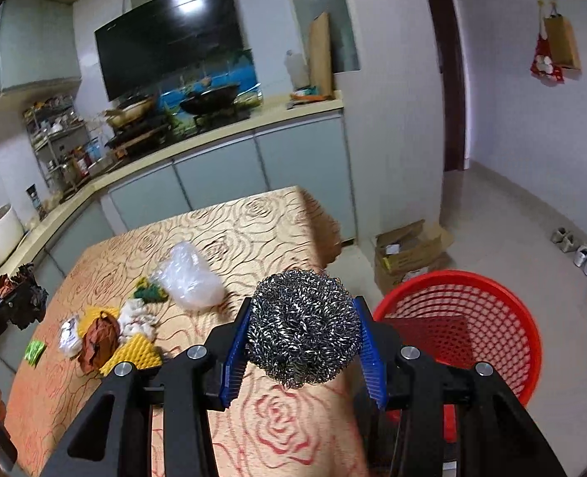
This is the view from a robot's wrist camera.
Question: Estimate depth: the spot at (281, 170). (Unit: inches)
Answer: Close to 43.2 in.

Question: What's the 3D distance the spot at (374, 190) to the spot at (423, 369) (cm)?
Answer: Looks like 97.7 cm.

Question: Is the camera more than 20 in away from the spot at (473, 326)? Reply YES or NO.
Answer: NO.

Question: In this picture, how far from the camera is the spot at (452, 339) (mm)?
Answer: 313 mm, roughly.

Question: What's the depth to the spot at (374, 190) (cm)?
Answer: Somewhere near 96.8 cm.

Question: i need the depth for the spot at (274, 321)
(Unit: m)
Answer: 0.096 m from the camera.

